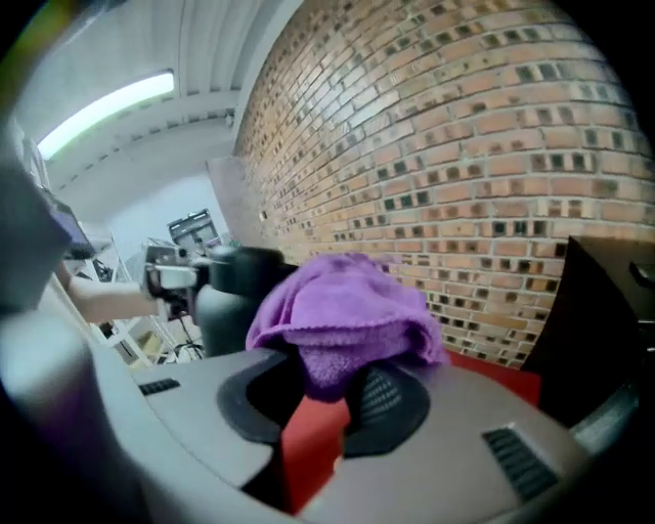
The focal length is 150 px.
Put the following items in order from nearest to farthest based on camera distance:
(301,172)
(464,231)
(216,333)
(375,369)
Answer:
1. (375,369)
2. (216,333)
3. (464,231)
4. (301,172)

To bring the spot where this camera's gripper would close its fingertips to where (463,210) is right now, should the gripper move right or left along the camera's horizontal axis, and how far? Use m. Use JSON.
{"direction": "right", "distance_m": 0.451}

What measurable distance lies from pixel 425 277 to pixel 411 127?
0.581 m

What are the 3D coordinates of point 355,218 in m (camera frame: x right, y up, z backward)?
(0.154, 0.206, -0.759)

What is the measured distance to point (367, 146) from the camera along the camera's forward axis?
0.530m

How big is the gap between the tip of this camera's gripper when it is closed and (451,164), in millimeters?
581

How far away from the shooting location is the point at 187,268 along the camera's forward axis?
169 mm

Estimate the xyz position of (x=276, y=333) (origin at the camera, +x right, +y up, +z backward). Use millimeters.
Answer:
(-28, -42, -81)

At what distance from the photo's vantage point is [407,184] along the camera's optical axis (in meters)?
0.494

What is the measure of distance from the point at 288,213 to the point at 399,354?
1.333 meters

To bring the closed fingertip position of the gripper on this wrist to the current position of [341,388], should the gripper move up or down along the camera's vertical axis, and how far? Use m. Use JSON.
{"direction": "down", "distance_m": 0.024}

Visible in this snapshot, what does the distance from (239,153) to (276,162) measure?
104.7cm

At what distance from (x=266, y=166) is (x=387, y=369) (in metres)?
1.551

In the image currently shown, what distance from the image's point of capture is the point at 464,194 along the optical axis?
365 millimetres

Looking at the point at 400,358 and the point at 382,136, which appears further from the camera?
the point at 382,136

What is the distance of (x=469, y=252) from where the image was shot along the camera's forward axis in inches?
16.49

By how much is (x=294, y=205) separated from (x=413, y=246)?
2.971ft

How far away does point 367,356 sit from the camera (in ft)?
0.247

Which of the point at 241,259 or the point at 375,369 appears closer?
the point at 375,369

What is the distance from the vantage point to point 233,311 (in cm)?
14.1

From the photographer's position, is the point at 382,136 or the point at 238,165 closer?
the point at 382,136

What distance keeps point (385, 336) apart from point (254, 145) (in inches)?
70.09

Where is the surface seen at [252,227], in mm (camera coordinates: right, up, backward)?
(-1245, 538, -2467)

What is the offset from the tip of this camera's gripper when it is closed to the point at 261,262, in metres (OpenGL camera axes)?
(-0.062, 0.049, -0.054)

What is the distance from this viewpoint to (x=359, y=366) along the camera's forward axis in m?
0.075

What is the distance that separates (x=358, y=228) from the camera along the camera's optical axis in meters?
0.772

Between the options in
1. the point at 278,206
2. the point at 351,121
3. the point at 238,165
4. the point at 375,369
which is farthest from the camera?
the point at 238,165
